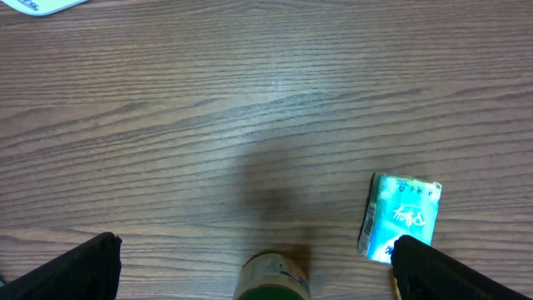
how much to move the arm left or right and up or down so it lines up with the green-lidded jar at (272, 279)
Answer in a sentence.
It needs 0.6 cm to the right and 10.0 cm down.
gap between jaw tips and the teal packet at (402, 209)? Tell me briefly.
17.3 cm, roughly.
What is the depth value of the green-lidded jar at (272, 279)? Tell me briefly.
Roughly 19.9 cm from the viewpoint.
